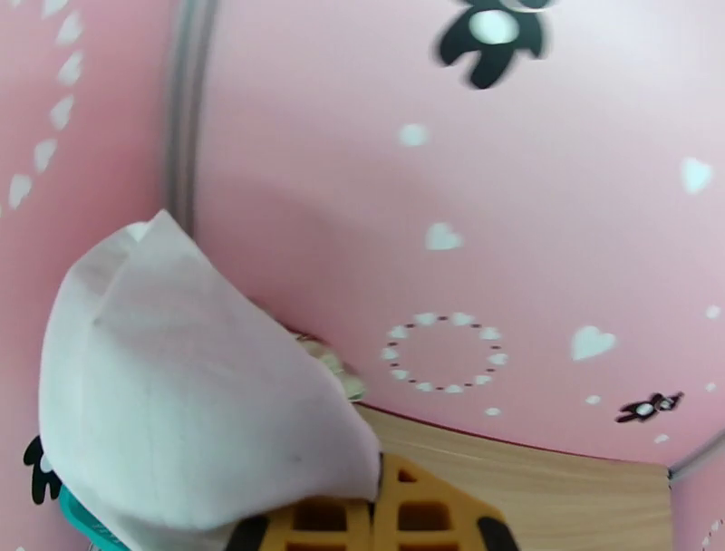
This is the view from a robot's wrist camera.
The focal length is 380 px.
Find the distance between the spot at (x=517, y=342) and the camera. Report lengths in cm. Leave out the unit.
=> 47.0
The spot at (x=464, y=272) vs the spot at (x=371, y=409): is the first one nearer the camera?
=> yes
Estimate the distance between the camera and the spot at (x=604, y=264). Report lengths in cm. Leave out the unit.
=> 37.4
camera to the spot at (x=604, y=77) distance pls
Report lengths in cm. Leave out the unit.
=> 25.4
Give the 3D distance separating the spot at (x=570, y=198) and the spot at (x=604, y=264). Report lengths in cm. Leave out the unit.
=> 9.9
